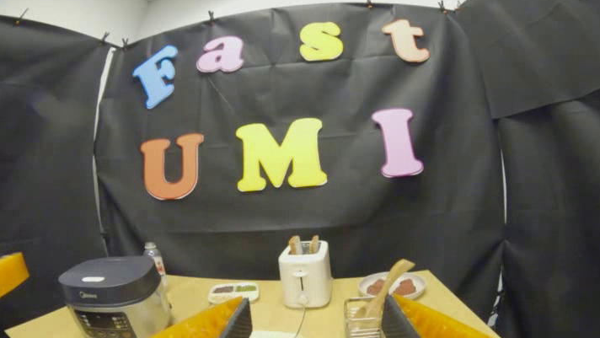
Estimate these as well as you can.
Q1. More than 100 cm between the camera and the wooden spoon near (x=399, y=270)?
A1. nope

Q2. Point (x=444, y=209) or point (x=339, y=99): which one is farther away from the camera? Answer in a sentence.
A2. Point (x=339, y=99) is farther.

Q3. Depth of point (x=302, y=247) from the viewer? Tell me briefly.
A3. 79.7 cm, roughly.

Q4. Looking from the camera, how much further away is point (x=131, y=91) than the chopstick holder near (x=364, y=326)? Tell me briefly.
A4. Roughly 66.4 cm farther from the camera.

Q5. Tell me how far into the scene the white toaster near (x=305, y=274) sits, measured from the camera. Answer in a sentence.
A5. I'd say 63.3 cm.

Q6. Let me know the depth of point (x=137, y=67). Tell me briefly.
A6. Roughly 108.9 cm.

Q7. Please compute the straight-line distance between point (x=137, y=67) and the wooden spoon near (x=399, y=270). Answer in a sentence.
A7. It comes to 143.5 cm.

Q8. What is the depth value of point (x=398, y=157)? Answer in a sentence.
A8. Its depth is about 99.1 cm.

